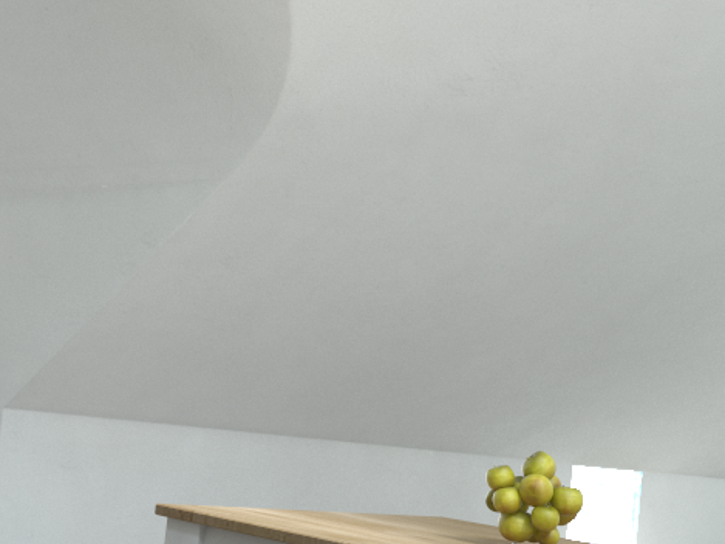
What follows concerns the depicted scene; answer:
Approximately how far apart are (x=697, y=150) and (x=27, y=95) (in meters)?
2.96

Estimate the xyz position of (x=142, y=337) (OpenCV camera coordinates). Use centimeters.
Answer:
(-95, 28, 586)

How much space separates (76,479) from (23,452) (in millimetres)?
322

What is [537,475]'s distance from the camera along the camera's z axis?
2950mm

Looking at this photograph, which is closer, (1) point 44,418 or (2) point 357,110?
(2) point 357,110

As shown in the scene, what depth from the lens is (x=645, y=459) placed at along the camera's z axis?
9.54m

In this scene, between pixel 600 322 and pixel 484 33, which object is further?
pixel 600 322

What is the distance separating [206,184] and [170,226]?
0.24m

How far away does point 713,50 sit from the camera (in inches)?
221

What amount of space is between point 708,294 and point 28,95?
394 cm

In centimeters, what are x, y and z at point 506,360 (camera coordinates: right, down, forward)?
(76, 47, 738)

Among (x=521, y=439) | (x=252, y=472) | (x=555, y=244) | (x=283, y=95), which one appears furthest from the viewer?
(x=521, y=439)

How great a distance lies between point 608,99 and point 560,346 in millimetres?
2153

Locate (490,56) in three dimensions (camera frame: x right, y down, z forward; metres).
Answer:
(0.47, -0.80, 5.10)

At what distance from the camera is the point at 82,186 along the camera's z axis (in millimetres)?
5746

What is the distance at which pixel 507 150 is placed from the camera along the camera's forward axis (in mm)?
5674

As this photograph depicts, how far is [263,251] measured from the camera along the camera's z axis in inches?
222

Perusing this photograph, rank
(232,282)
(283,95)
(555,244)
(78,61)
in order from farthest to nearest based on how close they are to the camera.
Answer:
(555,244), (232,282), (78,61), (283,95)

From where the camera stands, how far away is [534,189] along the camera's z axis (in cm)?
601

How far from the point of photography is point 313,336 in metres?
6.39

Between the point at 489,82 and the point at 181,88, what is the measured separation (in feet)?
3.82

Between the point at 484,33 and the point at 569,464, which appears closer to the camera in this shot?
the point at 484,33

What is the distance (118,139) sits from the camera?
5.45 meters
